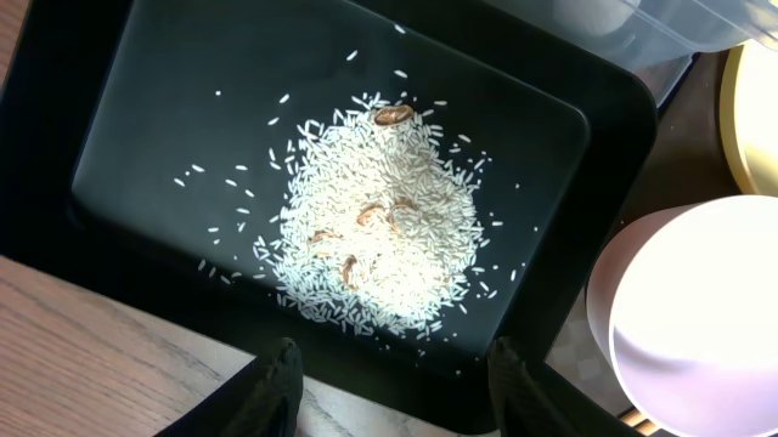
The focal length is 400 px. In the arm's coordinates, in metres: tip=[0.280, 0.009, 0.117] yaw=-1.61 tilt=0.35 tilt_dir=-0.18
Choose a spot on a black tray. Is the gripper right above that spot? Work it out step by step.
Black tray: pixel (112, 234)
Going straight down, the gripper lands at: (379, 257)
Gap right in the picture ≈ -0.147 m
Gap up in the picture ≈ 0.011 m
Picture right, in the arm's axes = (cos(yaw), sin(yaw)) = (cos(-1.61), sin(-1.61)) = (-0.039, -0.999)
Picture up, in the arm's axes = (-sin(yaw), cos(yaw)) = (0.999, -0.039)
Move = gap right × picture right + gap up × picture up = -0.147 × (-0.039, -0.999) + 0.011 × (0.999, -0.039) = (0.017, 0.146) m
Target = tip + move = (0.280, 0.009) + (0.017, 0.146) = (0.297, 0.155) m
Length of the move = √(0.017² + 0.146²) = 0.147 m
Lined up (within 0.02 m)? 0.147 ≥ 0.02, so no
